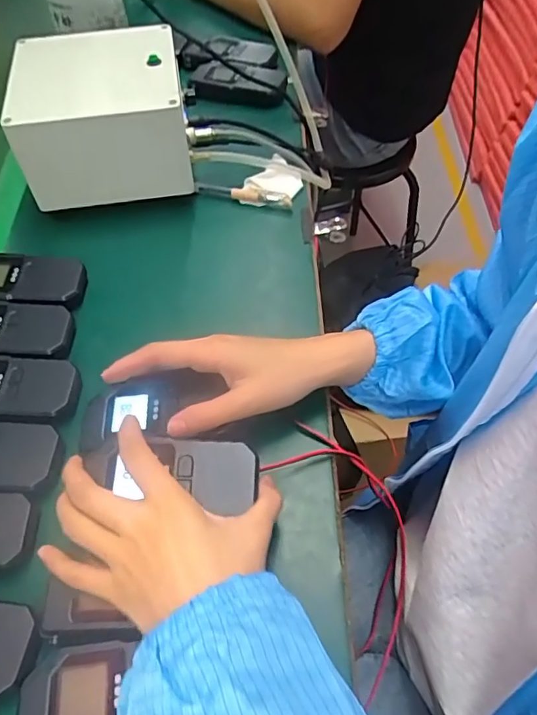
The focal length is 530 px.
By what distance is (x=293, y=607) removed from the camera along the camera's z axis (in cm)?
26.3

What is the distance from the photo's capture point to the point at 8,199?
586mm

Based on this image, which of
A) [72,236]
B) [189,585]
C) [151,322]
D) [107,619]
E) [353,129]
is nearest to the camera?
[189,585]

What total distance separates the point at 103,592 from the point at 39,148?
0.40m

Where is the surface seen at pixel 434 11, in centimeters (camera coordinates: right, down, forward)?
(25.7, -53.3, 87.5)

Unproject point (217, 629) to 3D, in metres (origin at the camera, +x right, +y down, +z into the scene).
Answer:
(-0.025, 0.133, 0.244)

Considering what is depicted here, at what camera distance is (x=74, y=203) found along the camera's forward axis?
1.779ft

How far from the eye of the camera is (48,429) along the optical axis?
394 mm

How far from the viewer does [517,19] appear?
1577 millimetres

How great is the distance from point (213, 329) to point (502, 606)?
30.9cm

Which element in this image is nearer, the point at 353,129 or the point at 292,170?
the point at 292,170

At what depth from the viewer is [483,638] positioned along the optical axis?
309mm

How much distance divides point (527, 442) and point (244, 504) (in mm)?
169

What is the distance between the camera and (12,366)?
42.5cm

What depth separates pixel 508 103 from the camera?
154.1 cm

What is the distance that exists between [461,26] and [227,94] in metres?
0.53

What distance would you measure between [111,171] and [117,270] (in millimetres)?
91

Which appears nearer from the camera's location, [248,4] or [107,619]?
[107,619]

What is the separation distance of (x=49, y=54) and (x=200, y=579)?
550 mm

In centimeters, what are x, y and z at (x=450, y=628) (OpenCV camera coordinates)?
(11.3, 16.9, 31.1)

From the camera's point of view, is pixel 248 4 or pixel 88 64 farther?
pixel 248 4

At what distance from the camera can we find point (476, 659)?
310 millimetres

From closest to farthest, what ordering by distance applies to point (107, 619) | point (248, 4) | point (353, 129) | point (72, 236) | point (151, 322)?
point (107, 619) → point (151, 322) → point (72, 236) → point (248, 4) → point (353, 129)
